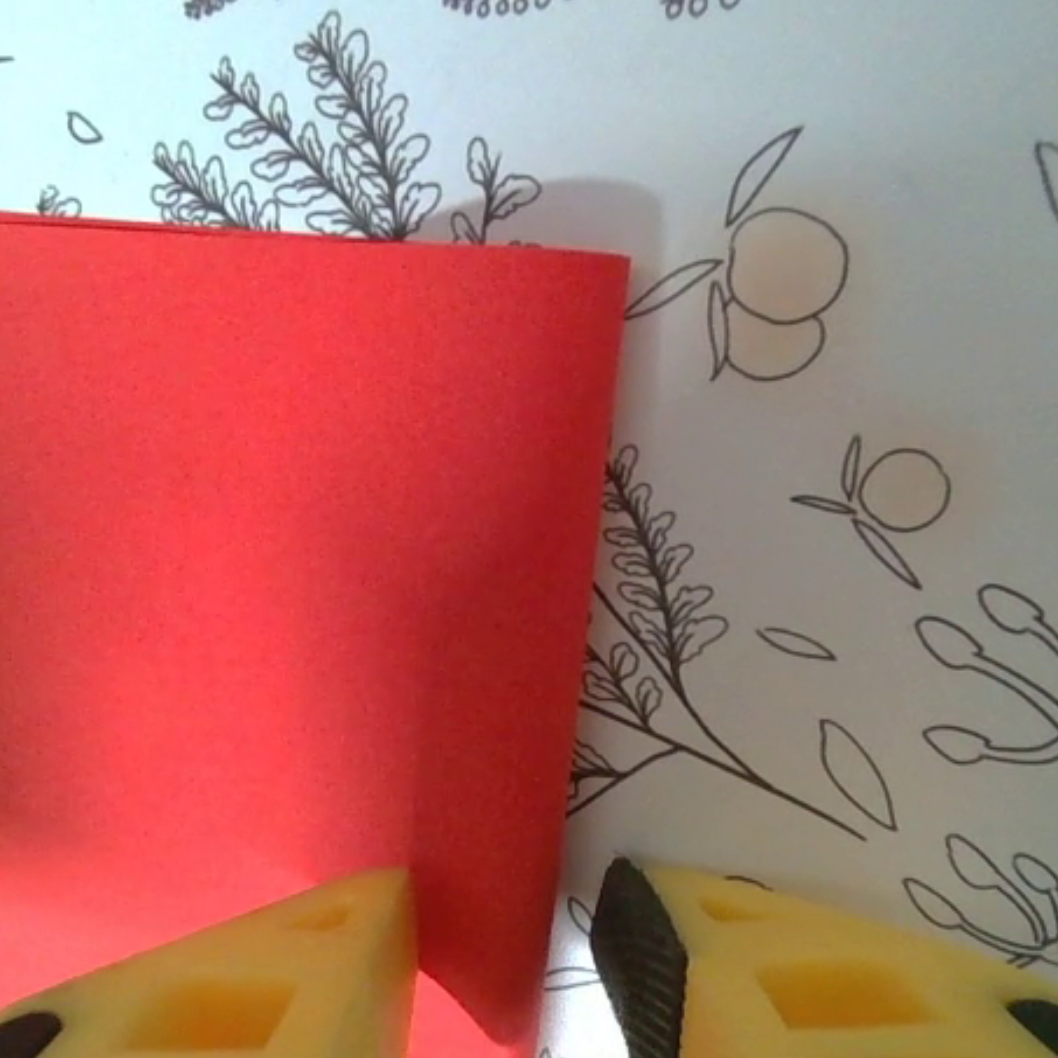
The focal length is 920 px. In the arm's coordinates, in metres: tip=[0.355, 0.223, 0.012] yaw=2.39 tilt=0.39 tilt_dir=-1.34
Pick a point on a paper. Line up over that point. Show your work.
Paper: pixel (211, 536)
Where the gripper would land: (530, 904)
Error right in the picture ~ -0.033 m
Error up in the picture ~ 0.037 m
Picture right, in the arm's axes = (cos(yaw), sin(yaw)) = (cos(2.39), sin(2.39)) = (-0.731, 0.683)
Picture up, in the arm's axes = (-sin(yaw), cos(yaw)) = (-0.683, -0.731)
Move = error right * picture right + error up * picture up = -0.033 * (-0.731, 0.683) + 0.037 * (-0.683, -0.731) = (-0.001, -0.050) m
Target = tip + move = (0.355, 0.223) + (-0.001, -0.050) = (0.354, 0.173) m
Distance to move = sqrt((-0.001)**2 + (-0.050)**2) = 0.050 m
Lined up before the move (within 0.02 m)? 0.050 >= 0.02, so no
